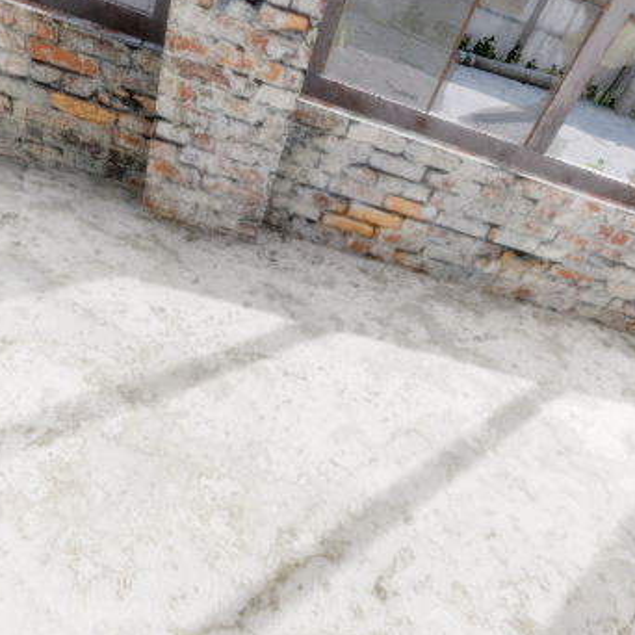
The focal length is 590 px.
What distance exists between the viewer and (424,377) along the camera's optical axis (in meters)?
2.82

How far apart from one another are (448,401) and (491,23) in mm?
16490

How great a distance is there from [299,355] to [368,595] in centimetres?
113

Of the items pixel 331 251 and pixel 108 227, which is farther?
pixel 331 251

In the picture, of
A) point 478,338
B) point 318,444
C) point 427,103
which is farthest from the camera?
point 427,103

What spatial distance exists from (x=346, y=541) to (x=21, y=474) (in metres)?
1.07

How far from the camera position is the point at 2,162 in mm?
3074

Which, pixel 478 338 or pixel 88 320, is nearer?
pixel 88 320

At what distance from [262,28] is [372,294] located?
1331 mm

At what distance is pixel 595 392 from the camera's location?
3.23m

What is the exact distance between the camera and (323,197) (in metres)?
3.32

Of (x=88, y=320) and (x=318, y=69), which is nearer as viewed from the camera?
(x=88, y=320)

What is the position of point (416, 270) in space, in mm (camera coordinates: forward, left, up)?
(3605, -579, 250)

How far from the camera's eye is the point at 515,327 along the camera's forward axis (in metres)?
3.50

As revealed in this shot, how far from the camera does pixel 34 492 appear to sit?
67.2 inches

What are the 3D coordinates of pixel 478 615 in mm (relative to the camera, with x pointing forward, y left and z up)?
(1875, -535, -999)

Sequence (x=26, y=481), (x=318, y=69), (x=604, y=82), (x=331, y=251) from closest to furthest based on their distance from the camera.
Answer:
(x=26, y=481)
(x=318, y=69)
(x=331, y=251)
(x=604, y=82)

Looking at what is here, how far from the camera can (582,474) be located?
2647mm

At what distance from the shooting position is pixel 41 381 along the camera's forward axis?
2052 millimetres

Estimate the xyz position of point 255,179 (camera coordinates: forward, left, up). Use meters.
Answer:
(3.04, 0.31, 0.65)

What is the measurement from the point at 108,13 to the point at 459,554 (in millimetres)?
2778

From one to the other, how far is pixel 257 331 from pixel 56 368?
0.88 m

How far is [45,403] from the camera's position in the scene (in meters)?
1.98
